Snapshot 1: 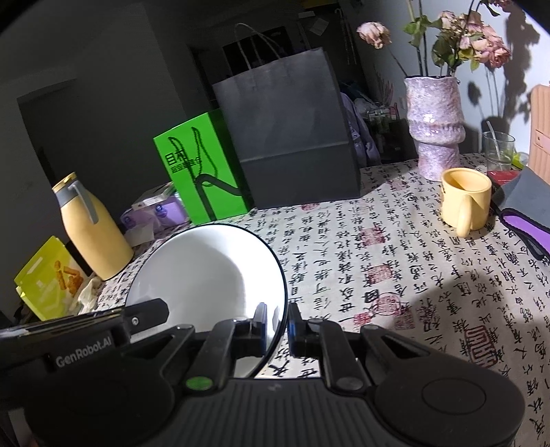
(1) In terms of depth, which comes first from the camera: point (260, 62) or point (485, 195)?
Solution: Point (485, 195).
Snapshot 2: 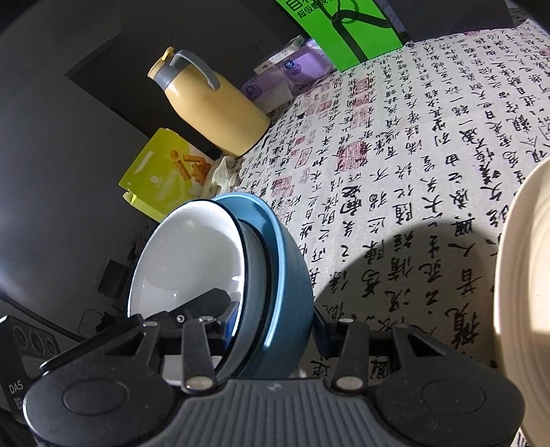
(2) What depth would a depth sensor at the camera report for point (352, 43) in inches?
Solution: 16.0 inches.
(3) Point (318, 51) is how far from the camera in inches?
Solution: 18.5 inches.
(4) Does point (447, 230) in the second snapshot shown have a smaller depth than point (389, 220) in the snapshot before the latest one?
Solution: Yes.
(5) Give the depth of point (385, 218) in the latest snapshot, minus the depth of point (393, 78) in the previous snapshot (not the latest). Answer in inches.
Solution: -49.1 inches.
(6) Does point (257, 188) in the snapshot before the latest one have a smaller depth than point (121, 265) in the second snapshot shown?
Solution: Yes.
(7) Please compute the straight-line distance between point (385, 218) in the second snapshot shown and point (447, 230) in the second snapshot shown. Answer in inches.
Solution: 2.6 inches.
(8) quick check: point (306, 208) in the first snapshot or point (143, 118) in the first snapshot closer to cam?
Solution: Point (306, 208) in the first snapshot.
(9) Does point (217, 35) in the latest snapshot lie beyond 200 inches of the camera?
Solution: No.
